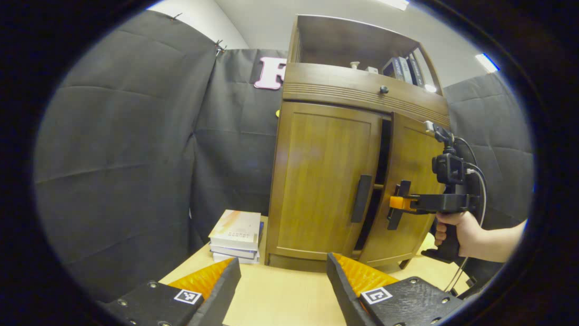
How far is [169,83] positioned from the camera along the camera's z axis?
659 millimetres

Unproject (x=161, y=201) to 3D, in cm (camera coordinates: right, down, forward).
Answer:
(-68.5, 21.9, 68.4)

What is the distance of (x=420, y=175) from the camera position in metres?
0.400

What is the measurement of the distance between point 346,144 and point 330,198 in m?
0.178

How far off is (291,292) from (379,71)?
46.94 inches

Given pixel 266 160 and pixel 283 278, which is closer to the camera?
pixel 283 278

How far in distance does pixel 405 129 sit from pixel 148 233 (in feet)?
3.959

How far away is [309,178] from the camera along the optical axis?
463mm

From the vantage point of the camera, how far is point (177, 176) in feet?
2.618

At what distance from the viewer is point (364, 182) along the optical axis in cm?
41.0

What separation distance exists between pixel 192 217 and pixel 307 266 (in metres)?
0.852

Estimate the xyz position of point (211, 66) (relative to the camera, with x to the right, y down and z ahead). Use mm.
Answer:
(-549, -822, 939)

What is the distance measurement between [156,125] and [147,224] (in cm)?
58.9

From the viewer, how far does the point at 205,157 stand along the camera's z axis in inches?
37.79

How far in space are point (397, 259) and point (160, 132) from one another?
125.8 centimetres

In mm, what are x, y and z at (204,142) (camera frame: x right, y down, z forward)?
(-532, -156, 956)

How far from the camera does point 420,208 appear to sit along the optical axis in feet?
0.776

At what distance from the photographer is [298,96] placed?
444mm

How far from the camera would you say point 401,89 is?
0.405 meters

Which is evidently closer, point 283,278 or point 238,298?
point 238,298

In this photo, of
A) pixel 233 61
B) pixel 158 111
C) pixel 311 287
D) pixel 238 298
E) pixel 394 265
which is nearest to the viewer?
pixel 238 298

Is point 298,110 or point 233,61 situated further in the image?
point 233,61

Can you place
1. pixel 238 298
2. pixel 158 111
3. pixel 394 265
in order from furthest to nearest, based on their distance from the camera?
1. pixel 158 111
2. pixel 394 265
3. pixel 238 298
